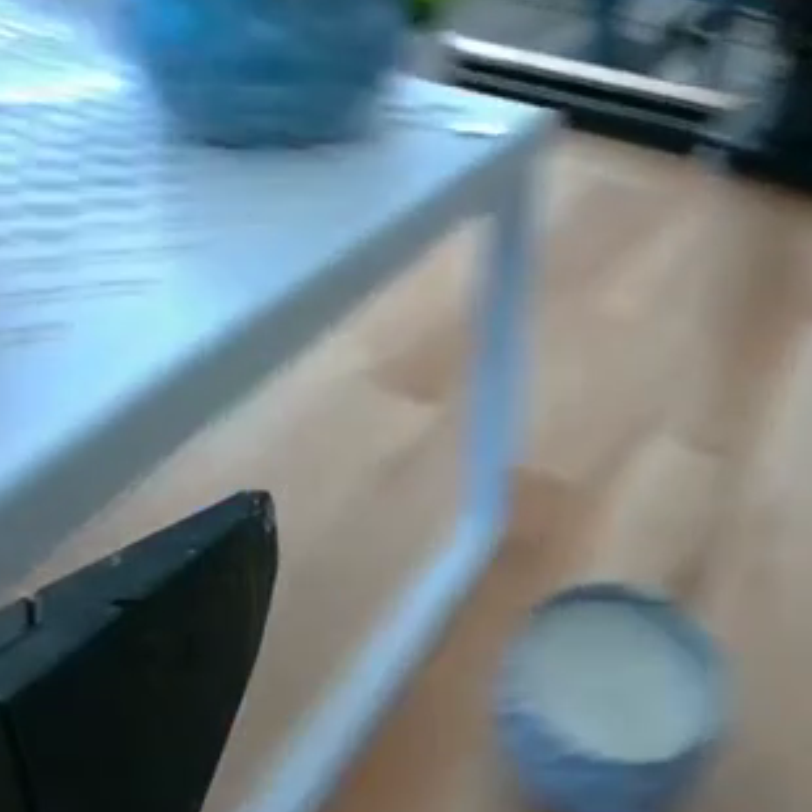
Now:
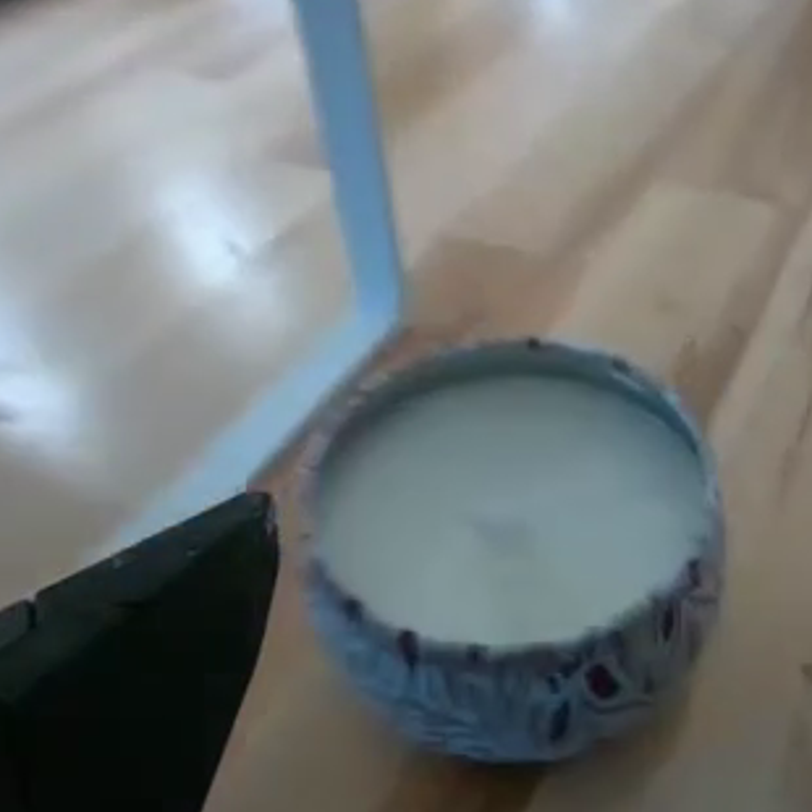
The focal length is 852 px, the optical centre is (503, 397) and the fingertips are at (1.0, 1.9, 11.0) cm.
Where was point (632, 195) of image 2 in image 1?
[637, 439]
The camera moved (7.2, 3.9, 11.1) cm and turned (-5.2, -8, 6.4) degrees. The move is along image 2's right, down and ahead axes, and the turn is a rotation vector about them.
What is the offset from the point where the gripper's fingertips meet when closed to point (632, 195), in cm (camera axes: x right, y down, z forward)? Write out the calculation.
Match in image 1: (637, 439)
Lens distortion: small
Without the rotation = (637, 439) rotated by (5.2, 8, -6.4) degrees = (762, 339)
Disparity in y = 339 - 195 = 144 px
Pixels from centre = 339 - 397 = -58 px
Depth = (focal length * move down - pixels from centre * move ahead) / disparity = (852 * 3.9 - (-58) * 11.1) / 144 = (3322.8 - (-643.8)) / 144 = 3966.6 / 144 = 27.5 cm
Right of the camera = (x - centre x) * depth / focal length = (632 - 503) * 27.5 / 852 = 4.2 cm
Down from the camera = (y - centre y) * depth / focal length = (195 - 397) * 27.5 / 852 = -6.5 cm
From the fingertips = (right, down, depth) - fingertips = (4.2, -6.5, 27.5) - (1.0, 1.9, 11.0) = (3.2, -8.4, 16.5) cm
Between the fingers? no
